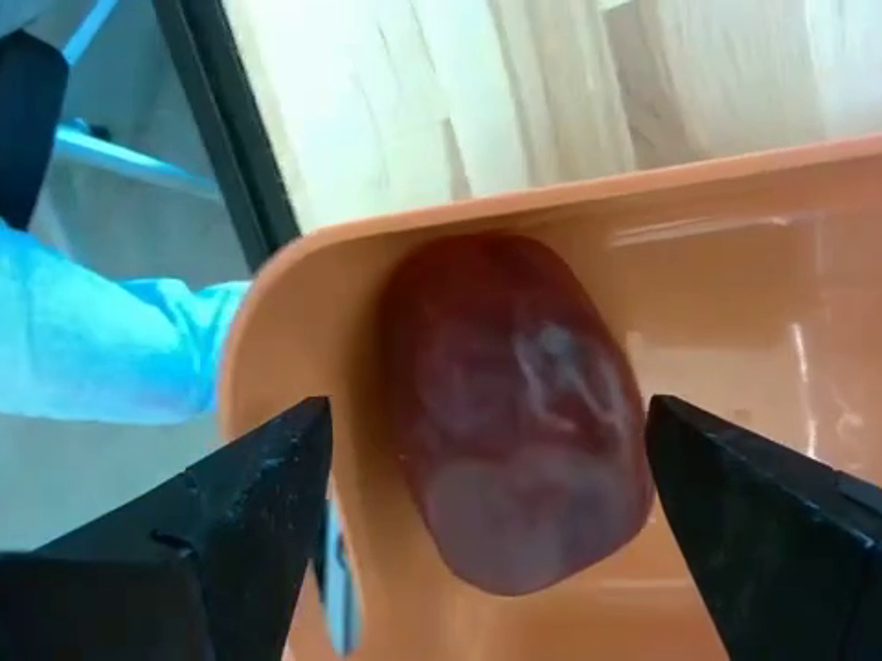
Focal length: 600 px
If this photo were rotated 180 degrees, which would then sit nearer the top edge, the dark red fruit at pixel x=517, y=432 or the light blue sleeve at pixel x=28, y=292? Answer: The dark red fruit.
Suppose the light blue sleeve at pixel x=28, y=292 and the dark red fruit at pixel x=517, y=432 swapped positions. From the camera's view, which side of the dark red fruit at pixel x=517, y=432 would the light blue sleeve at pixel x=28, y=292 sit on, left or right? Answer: Right.
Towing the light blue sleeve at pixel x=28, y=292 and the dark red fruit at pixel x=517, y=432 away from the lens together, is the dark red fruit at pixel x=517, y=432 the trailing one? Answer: Yes.
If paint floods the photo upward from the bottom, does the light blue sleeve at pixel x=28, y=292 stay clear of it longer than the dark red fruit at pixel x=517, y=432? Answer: Yes.
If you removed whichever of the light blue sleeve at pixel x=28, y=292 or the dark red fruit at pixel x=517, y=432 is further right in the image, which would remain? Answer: The light blue sleeve.
